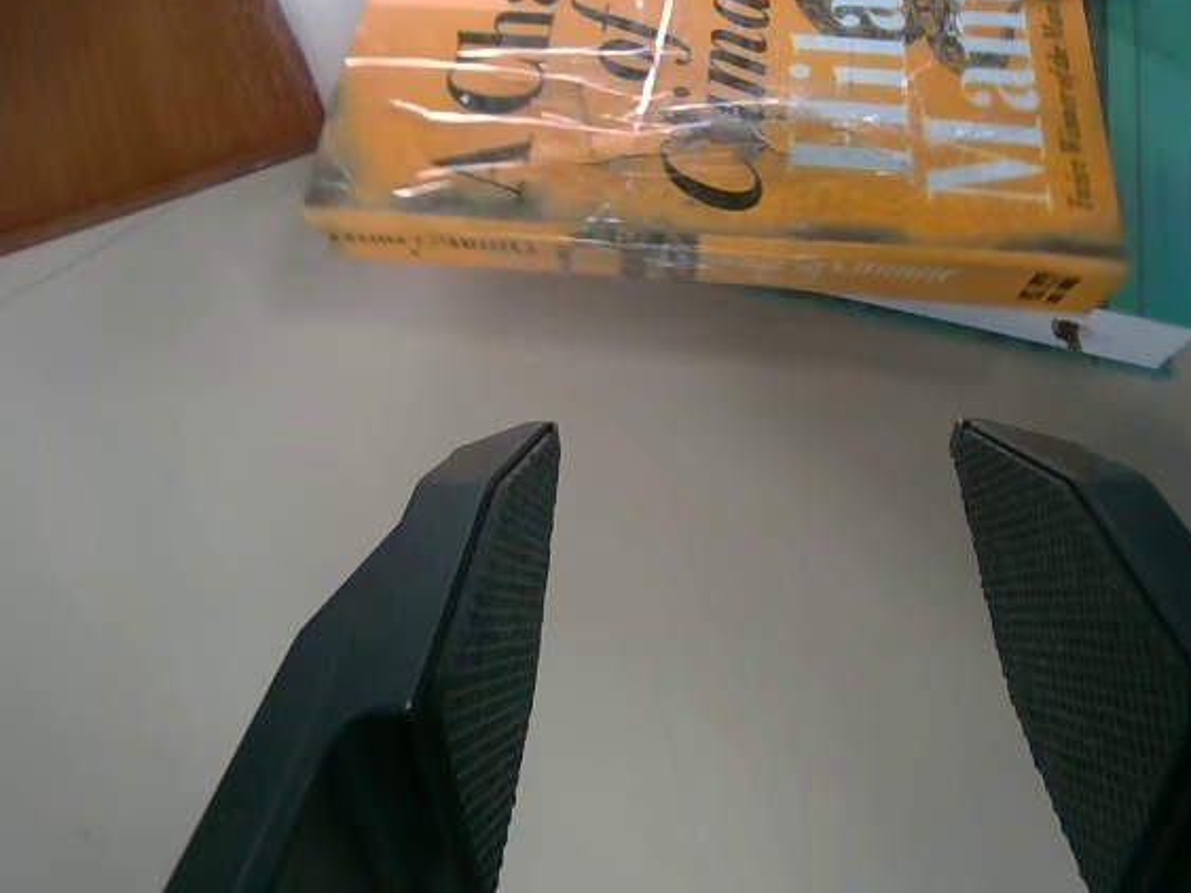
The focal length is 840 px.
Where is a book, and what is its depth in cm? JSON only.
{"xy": [669, 79], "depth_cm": 26.5}
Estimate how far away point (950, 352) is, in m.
0.306
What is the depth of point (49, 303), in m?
0.291
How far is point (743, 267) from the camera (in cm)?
24.5
